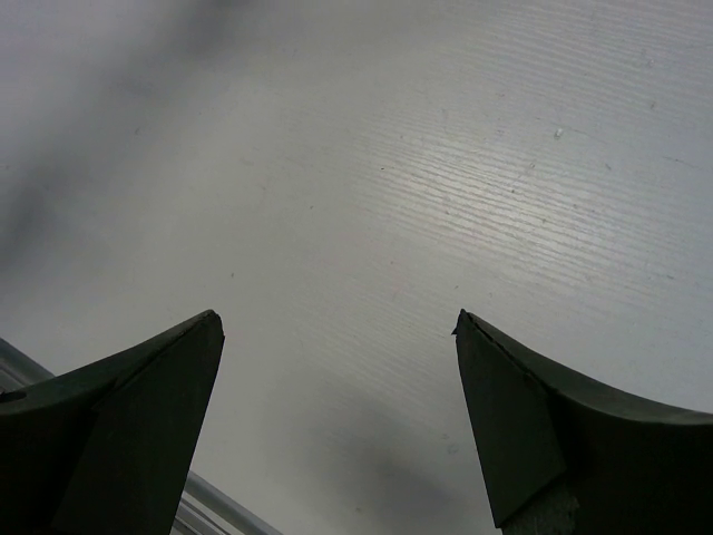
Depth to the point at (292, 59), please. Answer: Its depth is about 29.6 cm.
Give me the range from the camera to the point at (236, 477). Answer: It's 28.3 cm away.
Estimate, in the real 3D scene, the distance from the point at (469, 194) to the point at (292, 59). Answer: Looks like 15.5 cm.
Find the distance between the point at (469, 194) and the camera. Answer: Roughly 25.1 cm.
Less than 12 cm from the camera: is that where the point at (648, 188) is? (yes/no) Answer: no
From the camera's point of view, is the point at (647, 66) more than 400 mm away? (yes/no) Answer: no
